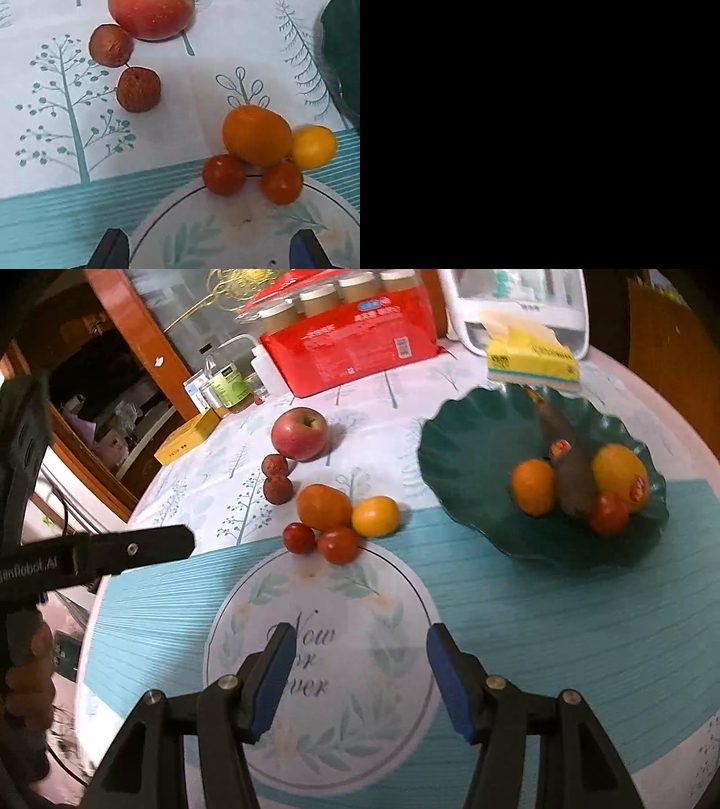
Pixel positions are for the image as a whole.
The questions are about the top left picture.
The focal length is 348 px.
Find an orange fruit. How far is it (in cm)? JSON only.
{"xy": [256, 135], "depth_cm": 20.7}
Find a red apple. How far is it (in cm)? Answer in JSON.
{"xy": [151, 0], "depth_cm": 22.0}
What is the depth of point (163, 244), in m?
0.208
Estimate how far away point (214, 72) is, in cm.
26.7
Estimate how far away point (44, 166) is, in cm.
21.1
